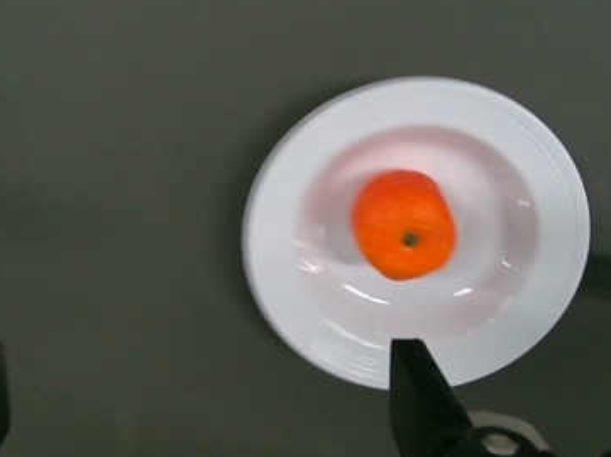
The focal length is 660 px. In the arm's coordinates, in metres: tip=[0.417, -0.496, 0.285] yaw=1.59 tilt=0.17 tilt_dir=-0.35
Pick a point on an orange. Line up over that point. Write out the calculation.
Orange: at (400, 217)
Going straight down, the gripper lands at: (252, 125)
Offset right in the image ≈ 0.090 m
Offset up in the image ≈ -0.044 m
Image right, in the arm's axes = (cos(yaw), sin(yaw)) = (cos(1.59), sin(1.59)) = (-0.019, 1.000)
Image up, in the arm's axes = (-sin(yaw), cos(yaw)) = (-1.000, -0.019)
Move = offset right × image right + offset up × image up = 0.090 × (-0.019, 1.000) + (-0.044) × (-1.000, -0.019) = (0.042, 0.091) m
New position = tip + move = (0.417, -0.496) + (0.042, 0.091) = (0.459, -0.405) m
Distance to move = √(0.042² + 0.091²) = 0.100 m
Lined up before moving (within 0.02 m)? 0.100 ≥ 0.02, so no
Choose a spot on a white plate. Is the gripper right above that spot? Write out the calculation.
White plate: at (510, 180)
Going straight down, the gripper lands at: (252, 125)
Offset right in the image ≈ 0.165 m
Offset up in the image ≈ -0.030 m
Image right, in the arm's axes = (cos(yaw), sin(yaw)) = (cos(1.59), sin(1.59)) = (-0.019, 1.000)
Image up, in the arm's axes = (-sin(yaw), cos(yaw)) = (-1.000, -0.019)
Move = offset right × image right + offset up × image up = 0.165 × (-0.019, 1.000) + (-0.030) × (-1.000, -0.019) = (0.027, 0.166) m
New position = tip + move = (0.417, -0.496) + (0.027, 0.166) = (0.444, -0.330) m
Distance to move = √(0.027² + 0.166²) = 0.168 m
Lined up (within 0.02 m)? 0.168 ≥ 0.02, so no
